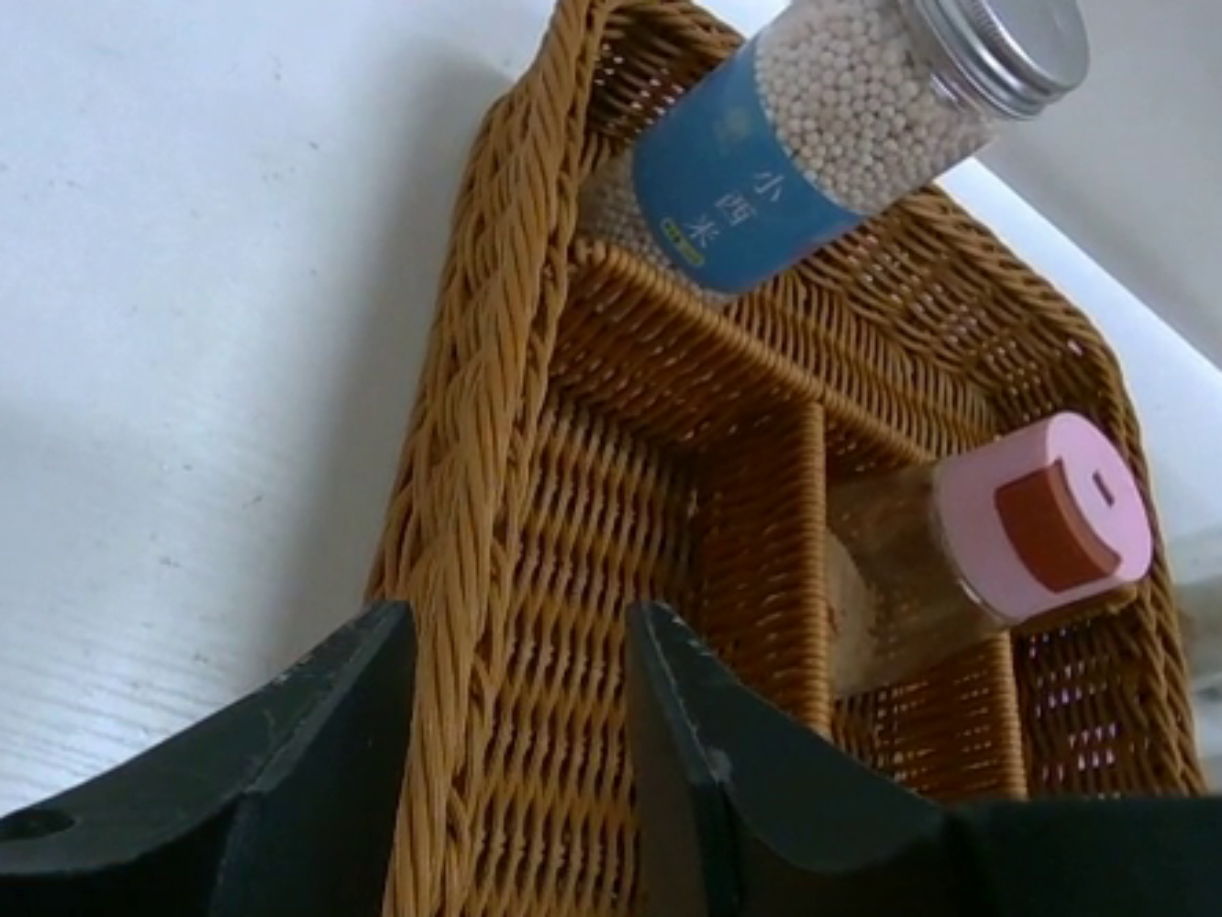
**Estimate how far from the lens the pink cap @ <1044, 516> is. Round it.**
10 inches

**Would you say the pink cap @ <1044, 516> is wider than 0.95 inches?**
Yes

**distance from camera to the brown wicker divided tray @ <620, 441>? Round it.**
13 inches

